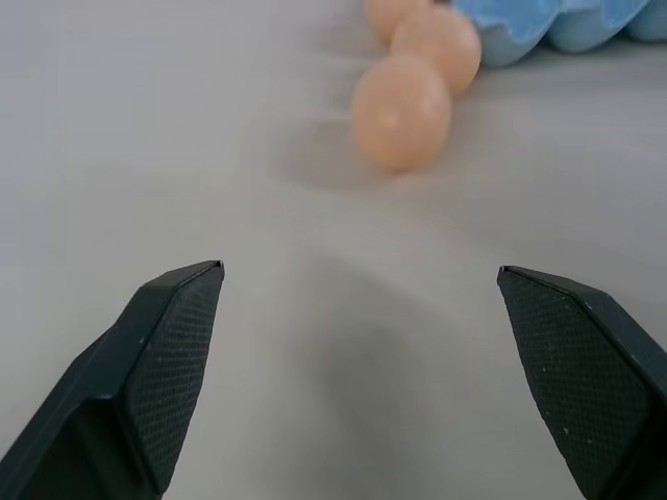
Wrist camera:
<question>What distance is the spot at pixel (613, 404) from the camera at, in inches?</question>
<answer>2.5 in.</answer>
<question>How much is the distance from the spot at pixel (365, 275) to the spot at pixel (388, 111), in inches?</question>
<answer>2.4 in.</answer>
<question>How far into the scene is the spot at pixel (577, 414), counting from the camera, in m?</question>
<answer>0.071 m.</answer>
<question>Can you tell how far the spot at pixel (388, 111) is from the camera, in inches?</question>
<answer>5.8 in.</answer>
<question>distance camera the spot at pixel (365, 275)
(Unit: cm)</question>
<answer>13.3 cm.</answer>
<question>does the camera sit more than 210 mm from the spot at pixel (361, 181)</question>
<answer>No.</answer>
